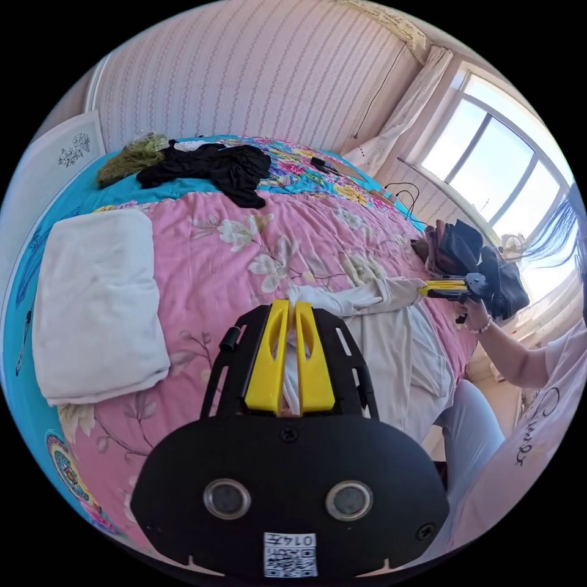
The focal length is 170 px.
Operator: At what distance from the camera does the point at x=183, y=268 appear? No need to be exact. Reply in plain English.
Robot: Looks like 10 inches.
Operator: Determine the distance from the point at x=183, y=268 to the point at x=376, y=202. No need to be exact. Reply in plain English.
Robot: It comes to 39 inches.
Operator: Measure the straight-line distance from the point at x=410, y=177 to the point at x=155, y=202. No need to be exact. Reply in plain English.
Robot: My estimate is 79 inches.
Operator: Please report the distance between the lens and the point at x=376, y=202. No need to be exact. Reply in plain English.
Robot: Somewhere near 33 inches.
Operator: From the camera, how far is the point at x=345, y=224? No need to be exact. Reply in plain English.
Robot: 20 inches or so.
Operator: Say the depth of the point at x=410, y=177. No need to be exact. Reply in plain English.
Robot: 48 inches from the camera.
